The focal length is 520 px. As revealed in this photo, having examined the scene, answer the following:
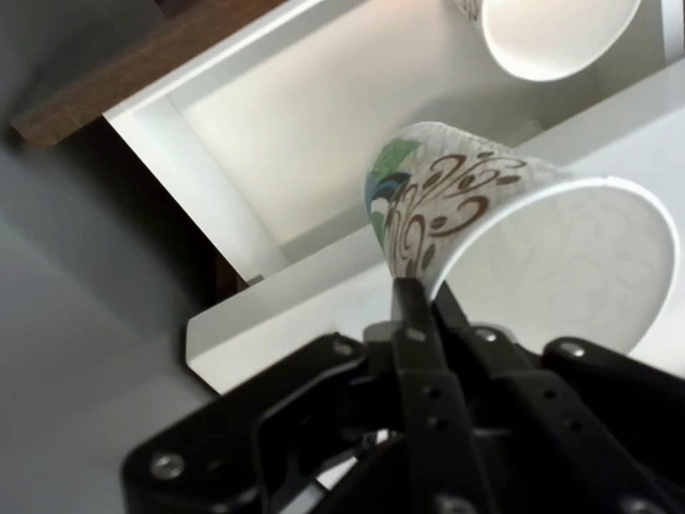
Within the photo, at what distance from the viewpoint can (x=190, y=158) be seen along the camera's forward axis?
35.4cm

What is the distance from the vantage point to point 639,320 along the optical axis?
182mm

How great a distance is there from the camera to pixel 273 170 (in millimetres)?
419

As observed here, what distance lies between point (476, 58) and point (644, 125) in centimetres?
14.3

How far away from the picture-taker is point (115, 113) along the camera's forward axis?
0.930 feet

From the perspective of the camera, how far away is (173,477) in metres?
0.08

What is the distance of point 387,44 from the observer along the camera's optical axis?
1.232 ft

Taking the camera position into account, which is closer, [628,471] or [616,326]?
[628,471]

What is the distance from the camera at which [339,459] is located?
12.0 cm

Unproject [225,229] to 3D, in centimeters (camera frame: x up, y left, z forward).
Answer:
(1.8, 7.9, 34.7)

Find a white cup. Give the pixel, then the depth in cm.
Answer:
(455, 200), 16.1 cm

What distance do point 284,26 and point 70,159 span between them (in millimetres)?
164

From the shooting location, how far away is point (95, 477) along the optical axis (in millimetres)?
240

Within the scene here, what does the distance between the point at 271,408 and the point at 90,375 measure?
0.20 m

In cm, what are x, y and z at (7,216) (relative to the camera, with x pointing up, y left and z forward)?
(2.0, 16.5, 25.2)

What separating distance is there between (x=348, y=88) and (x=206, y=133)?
4.37 inches

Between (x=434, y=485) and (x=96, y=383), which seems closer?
(x=434, y=485)

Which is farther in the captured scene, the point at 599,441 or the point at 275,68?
the point at 275,68
